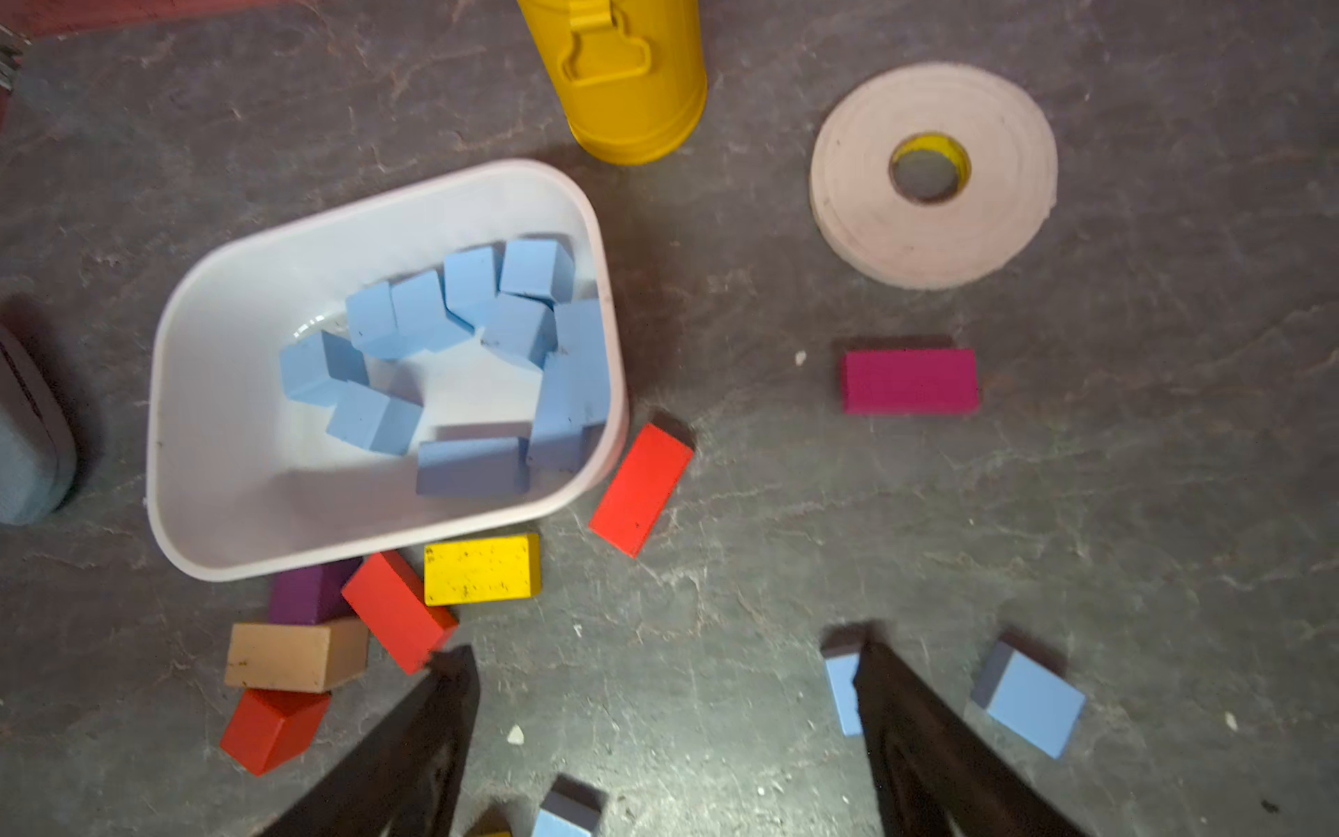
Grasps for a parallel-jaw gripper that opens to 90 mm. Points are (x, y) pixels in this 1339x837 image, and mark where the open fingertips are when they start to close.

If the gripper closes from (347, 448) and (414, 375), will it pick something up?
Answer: Yes

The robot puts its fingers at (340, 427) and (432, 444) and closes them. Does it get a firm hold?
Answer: Yes

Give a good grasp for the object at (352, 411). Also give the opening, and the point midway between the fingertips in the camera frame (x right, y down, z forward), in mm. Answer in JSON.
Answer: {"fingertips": [[370, 460], [407, 384]], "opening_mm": 47, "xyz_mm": [-163, 7, 281]}

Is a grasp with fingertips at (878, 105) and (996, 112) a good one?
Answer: No

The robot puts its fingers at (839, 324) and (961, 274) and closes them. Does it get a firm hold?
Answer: No

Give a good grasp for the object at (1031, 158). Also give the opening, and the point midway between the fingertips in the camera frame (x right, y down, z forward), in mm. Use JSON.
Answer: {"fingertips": [[929, 176], [939, 312]], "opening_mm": 74, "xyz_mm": [148, -84, 254]}

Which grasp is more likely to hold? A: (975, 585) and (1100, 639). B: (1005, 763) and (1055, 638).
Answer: B

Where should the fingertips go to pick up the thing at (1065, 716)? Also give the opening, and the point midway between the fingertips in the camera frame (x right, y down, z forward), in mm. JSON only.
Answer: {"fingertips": [[962, 654], [1082, 734]], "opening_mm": 53, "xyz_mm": [162, 119, 211]}

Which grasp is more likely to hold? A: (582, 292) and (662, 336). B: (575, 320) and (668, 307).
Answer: B

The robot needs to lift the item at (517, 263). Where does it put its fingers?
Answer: [[404, 506], [419, 578]]

